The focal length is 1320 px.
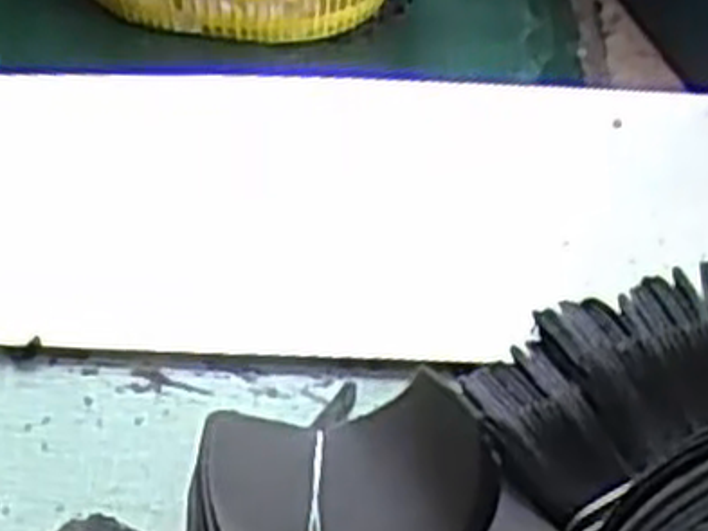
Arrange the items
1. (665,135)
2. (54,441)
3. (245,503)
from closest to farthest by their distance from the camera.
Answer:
(245,503), (54,441), (665,135)

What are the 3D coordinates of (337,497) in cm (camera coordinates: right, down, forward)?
(-0.7, 9.2, 52.3)

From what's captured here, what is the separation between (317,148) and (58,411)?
252mm

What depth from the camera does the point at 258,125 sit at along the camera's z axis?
788 millimetres

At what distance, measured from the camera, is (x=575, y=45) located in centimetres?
173.6

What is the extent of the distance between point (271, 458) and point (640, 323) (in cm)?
16.3

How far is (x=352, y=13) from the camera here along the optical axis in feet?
5.612

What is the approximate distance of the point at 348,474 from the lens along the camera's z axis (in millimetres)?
528

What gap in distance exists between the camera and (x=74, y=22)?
6.282 ft

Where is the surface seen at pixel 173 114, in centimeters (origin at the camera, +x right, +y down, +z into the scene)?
(-10.6, -8.9, 77.8)

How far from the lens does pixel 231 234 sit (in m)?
0.879

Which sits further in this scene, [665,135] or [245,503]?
[665,135]

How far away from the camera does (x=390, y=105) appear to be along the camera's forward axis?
0.762 m

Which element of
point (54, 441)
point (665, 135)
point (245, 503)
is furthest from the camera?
point (665, 135)

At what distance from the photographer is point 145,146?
0.811 meters

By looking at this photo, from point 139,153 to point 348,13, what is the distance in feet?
3.060

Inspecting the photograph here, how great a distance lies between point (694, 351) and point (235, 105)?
0.331 meters

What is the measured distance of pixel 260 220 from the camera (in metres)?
0.869

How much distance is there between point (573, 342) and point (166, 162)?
348 millimetres

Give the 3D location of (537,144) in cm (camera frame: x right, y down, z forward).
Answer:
(10.4, -6.8, 77.9)

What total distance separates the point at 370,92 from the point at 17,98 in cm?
20.9

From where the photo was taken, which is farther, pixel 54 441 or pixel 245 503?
pixel 54 441
